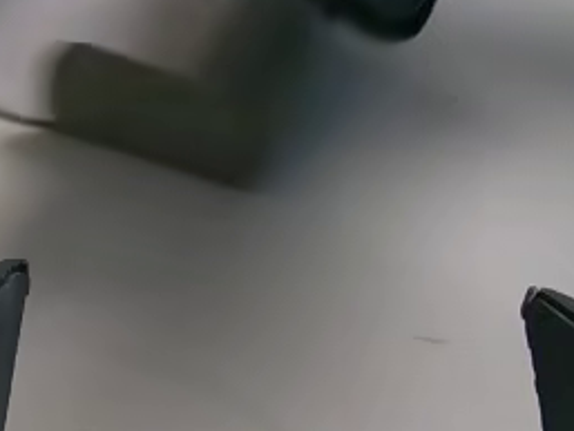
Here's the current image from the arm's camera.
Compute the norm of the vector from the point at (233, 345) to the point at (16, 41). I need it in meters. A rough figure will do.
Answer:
0.11 m
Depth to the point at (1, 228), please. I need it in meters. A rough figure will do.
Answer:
0.21 m
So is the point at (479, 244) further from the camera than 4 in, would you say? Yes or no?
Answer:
yes
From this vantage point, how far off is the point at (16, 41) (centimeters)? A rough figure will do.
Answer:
24 cm
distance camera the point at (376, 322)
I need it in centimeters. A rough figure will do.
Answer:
21 cm
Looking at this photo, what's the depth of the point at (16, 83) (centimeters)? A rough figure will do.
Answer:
24 cm
